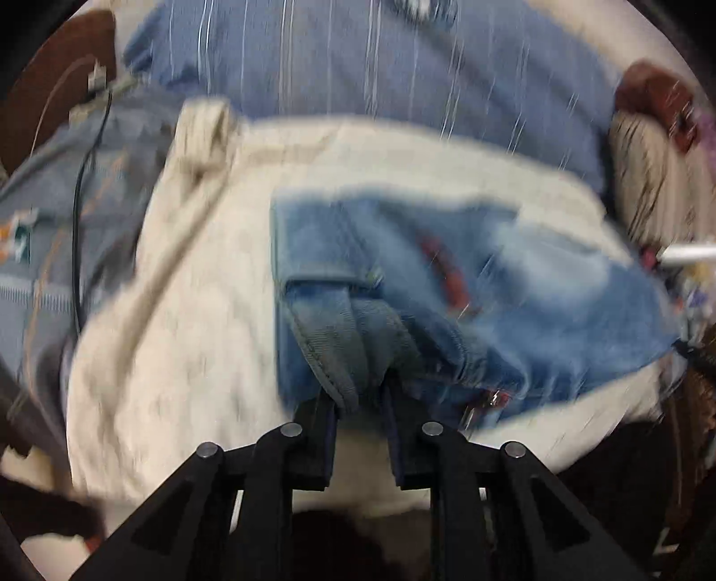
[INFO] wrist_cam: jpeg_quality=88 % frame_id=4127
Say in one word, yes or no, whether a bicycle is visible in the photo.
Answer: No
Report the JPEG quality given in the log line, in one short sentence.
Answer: The JPEG quality is 88 %.
distance from the cream sheet at pixel (188, 322) to the spot at pixel (394, 85)?
Answer: 46.8 cm
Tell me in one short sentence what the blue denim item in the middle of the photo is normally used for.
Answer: It is normally worn as clothing.
I want to know how far the spot at pixel (141, 289) is from the camera.
Answer: 18.5 cm
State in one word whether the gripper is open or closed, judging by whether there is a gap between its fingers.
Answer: Open
Work out whether the cream sheet at pixel (188, 322) or the spot at pixel (394, 85) is the more distant one.
Answer: the spot at pixel (394, 85)
